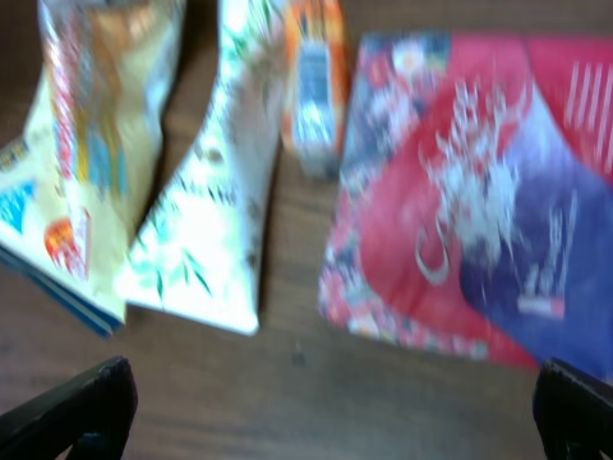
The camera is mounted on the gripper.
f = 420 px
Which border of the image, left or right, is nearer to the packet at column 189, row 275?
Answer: left
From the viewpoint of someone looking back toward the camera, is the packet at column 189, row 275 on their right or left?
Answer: right
